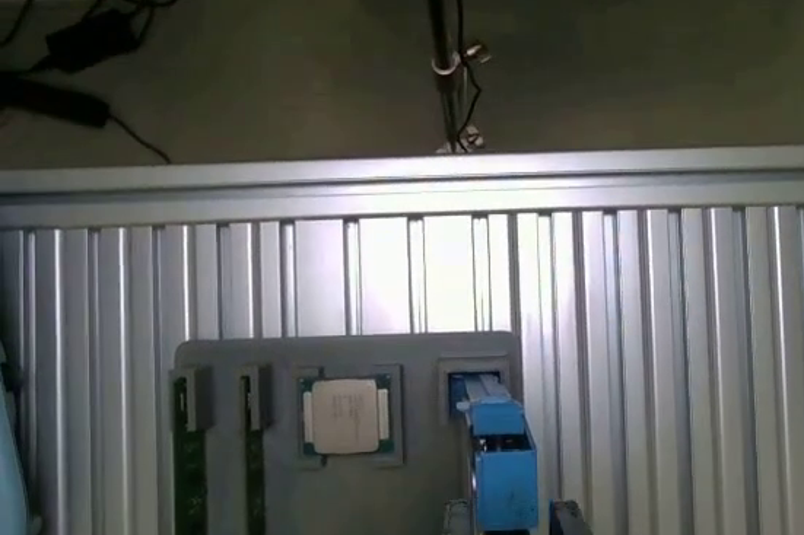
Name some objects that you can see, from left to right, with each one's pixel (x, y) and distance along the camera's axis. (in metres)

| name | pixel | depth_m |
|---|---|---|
| black power adapter | [95, 38] | 1.177 |
| light blue object | [505, 454] | 0.185 |

